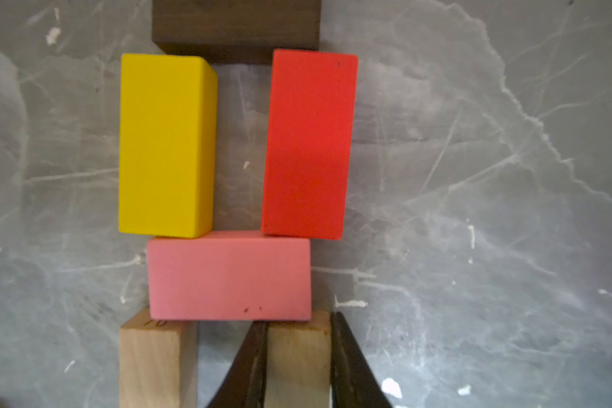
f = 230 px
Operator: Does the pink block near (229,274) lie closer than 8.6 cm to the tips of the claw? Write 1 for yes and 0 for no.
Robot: 1
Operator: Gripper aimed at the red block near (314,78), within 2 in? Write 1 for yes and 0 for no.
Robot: 0
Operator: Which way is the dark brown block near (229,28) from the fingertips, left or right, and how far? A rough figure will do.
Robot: 2 cm to the left
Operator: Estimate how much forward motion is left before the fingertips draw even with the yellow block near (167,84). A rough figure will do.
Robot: 3 cm
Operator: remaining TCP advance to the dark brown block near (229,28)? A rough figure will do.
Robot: 3 cm
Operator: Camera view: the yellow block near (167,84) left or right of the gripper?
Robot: Left
